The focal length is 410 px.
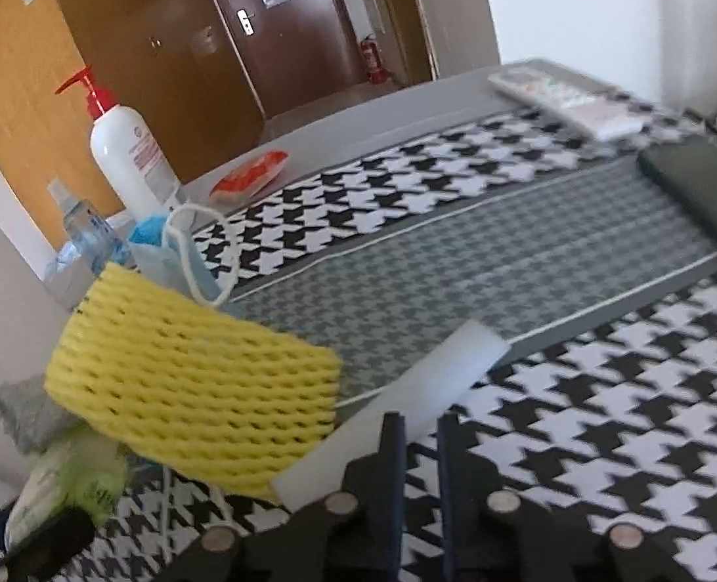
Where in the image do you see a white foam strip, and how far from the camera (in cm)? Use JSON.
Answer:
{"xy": [406, 400], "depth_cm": 14.6}

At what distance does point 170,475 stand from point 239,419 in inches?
3.04

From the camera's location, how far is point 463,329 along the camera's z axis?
163 millimetres

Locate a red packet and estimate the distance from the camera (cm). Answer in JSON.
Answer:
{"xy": [252, 174], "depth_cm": 34.5}

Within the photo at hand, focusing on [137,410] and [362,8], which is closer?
[137,410]

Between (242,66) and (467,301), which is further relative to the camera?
(242,66)

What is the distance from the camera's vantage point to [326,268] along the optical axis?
9.47 inches

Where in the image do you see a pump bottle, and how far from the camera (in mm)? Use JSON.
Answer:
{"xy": [127, 157], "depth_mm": 296}

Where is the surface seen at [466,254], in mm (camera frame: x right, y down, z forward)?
(57, -20, 208)

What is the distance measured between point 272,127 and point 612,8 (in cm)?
287.9

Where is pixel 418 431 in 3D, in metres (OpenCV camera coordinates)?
(0.022, 0.053, 0.144)

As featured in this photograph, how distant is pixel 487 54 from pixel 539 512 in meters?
1.445

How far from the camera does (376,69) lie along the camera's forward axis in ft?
10.347

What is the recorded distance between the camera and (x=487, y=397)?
147 millimetres

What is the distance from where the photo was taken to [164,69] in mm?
1589

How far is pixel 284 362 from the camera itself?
16.5 centimetres

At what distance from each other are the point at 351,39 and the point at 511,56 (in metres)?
2.643

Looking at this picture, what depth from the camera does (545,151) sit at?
25.8 centimetres

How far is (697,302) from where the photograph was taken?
135mm

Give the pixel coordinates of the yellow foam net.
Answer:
[196,374]

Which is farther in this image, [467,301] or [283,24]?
[283,24]
